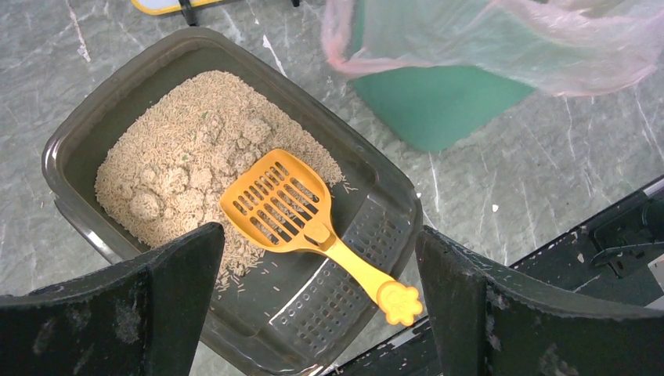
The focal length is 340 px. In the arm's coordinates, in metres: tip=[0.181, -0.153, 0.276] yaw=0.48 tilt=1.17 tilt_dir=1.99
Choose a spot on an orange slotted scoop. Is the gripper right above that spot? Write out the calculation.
Orange slotted scoop: pixel (277, 205)
Where the gripper would land: (296, 264)
Error right in the image: about -0.025 m
Error up in the image: about 0.067 m
Image right, in the arm's axes = (cos(yaw), sin(yaw)) = (cos(0.48), sin(0.48)) = (0.887, 0.462)
Image up, in the arm's axes = (-sin(yaw), cos(yaw)) = (-0.462, 0.887)
Move = error right * image right + error up * image up = -0.025 * (0.887, 0.462) + 0.067 * (-0.462, 0.887) = (-0.053, 0.048) m
Target = tip + move = (0.181, -0.153) + (-0.053, 0.048) = (0.128, -0.105) m
Length of the move = sqrt((-0.053)^2 + 0.048^2) = 0.072 m
Lined up (within 0.02 m)? 0.072 >= 0.02, so no
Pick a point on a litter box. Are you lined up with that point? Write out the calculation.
Litter box: pixel (73, 129)
Where the gripper would land: (296, 264)
Error right in the image: about -0.208 m
Error up in the image: about 0.108 m
Image right, in the arm's axes = (cos(yaw), sin(yaw)) = (cos(0.48), sin(0.48)) = (0.887, 0.462)
Image up, in the arm's axes = (-sin(yaw), cos(yaw)) = (-0.462, 0.887)
Move = error right * image right + error up * image up = -0.208 * (0.887, 0.462) + 0.108 * (-0.462, 0.887) = (-0.234, 0.000) m
Target = tip + move = (0.181, -0.153) + (-0.234, 0.000) = (-0.053, -0.153) m
Length of the move = sqrt((-0.234)^2 + 0.000^2) = 0.234 m
Lined up (within 0.02 m)? 0.234 >= 0.02, so no
